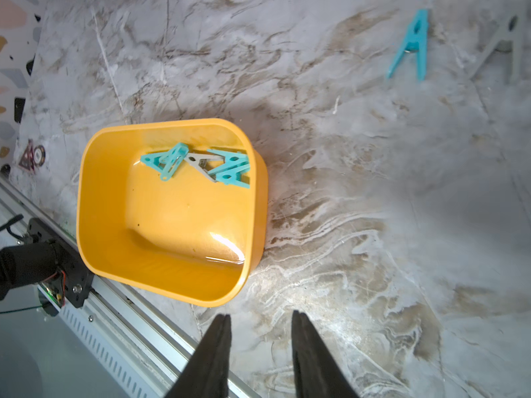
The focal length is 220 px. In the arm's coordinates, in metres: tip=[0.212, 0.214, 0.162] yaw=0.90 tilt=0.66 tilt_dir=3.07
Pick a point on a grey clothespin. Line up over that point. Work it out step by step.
Grey clothespin: pixel (510, 31)
Where the gripper would land: (321, 261)
Error right in the picture ~ 0.147 m
Error up in the picture ~ 0.175 m
Picture right, in the arm's axes = (cos(yaw), sin(yaw)) = (cos(0.90), sin(0.90)) = (0.622, 0.783)
Picture up, in the arm's axes = (-sin(yaw), cos(yaw)) = (-0.783, 0.622)
Move = error right * picture right + error up * picture up = 0.147 * (0.622, 0.783) + 0.175 * (-0.783, 0.622) = (-0.046, 0.224) m
Goal = tip + move = (0.212, 0.214) + (-0.046, 0.224) = (0.166, 0.438) m
Distance to move = sqrt((-0.046)**2 + 0.224**2) = 0.229 m
Lined up already (within 0.02 m)? 0.229 >= 0.02, so no
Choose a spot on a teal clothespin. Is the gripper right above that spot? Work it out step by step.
Teal clothespin: pixel (416, 40)
Where the gripper would land: (321, 261)
Error right in the picture ~ 0.087 m
Error up in the picture ~ 0.185 m
Picture right, in the arm's axes = (cos(yaw), sin(yaw)) = (cos(0.90), sin(0.90)) = (0.622, 0.783)
Picture up, in the arm's axes = (-sin(yaw), cos(yaw)) = (-0.783, 0.622)
Move = error right * picture right + error up * picture up = 0.087 * (0.622, 0.783) + 0.185 * (-0.783, 0.622) = (-0.091, 0.183) m
Goal = tip + move = (0.212, 0.214) + (-0.091, 0.183) = (0.121, 0.397) m
Distance to move = sqrt((-0.091)**2 + 0.183**2) = 0.204 m
Lined up (within 0.02 m)? 0.204 >= 0.02, so no
